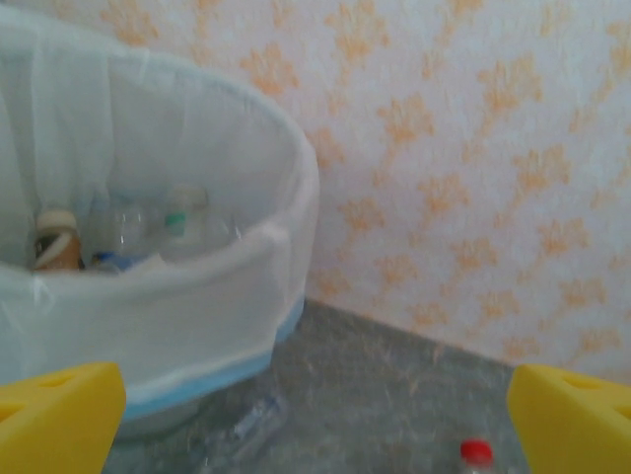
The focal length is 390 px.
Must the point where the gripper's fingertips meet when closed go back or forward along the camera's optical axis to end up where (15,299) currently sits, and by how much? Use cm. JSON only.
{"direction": "forward", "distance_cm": 6.9}

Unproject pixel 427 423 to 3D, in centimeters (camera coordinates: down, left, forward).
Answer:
(22.4, -14.1, 46.7)

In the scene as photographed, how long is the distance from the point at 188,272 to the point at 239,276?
0.099 ft

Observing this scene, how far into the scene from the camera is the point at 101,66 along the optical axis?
0.318 meters

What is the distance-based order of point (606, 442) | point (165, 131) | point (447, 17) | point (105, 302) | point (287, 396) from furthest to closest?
point (287, 396)
point (165, 131)
point (447, 17)
point (105, 302)
point (606, 442)

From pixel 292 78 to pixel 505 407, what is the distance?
0.490 meters

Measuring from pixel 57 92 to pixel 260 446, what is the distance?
38.0 centimetres

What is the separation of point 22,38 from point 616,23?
0.450 meters

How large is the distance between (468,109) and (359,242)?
7.81 inches

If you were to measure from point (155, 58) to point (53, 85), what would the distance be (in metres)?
0.083

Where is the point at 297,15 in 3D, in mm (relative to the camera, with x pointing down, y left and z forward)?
(-196, 12, 340)

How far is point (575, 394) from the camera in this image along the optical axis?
2.90 inches

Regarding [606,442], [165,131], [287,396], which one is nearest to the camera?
[606,442]

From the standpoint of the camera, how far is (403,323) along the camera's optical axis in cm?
56.0

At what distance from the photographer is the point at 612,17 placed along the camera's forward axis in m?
0.297

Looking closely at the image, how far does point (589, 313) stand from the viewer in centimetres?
48.6

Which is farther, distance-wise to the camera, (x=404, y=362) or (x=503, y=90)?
(x=404, y=362)

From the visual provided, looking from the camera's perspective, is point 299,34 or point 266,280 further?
point 299,34

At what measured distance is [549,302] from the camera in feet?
1.597

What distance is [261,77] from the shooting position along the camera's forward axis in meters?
0.382

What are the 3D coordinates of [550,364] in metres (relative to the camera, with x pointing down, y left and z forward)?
(0.184, -0.348, 0.556)

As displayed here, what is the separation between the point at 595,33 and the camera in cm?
30.5

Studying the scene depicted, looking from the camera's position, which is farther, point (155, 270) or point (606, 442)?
point (155, 270)

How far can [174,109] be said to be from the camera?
14.07 inches

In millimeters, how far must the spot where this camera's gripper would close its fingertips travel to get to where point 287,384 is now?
389

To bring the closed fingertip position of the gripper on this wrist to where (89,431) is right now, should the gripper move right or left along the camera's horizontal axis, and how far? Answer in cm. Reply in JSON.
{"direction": "left", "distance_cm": 4.8}

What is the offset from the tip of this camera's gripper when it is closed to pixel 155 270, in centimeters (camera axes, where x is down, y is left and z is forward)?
(-2.0, 7.4, 8.8)
